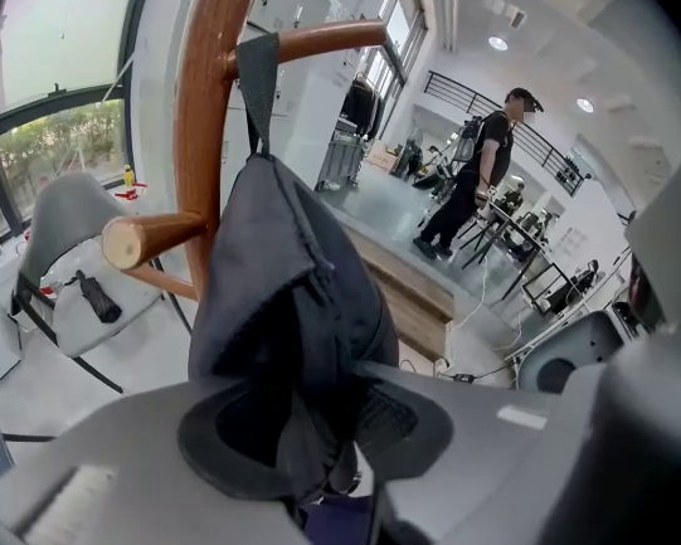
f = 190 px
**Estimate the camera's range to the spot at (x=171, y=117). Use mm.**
About 462mm.

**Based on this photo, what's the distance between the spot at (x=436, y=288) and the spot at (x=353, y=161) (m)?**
Looks like 1.944m.

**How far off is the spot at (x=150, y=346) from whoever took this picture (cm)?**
Roughly 84.7cm.

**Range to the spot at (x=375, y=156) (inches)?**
The depth is 187.6in.

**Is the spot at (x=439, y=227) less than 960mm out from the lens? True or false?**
False

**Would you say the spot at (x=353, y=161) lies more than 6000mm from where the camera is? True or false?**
False

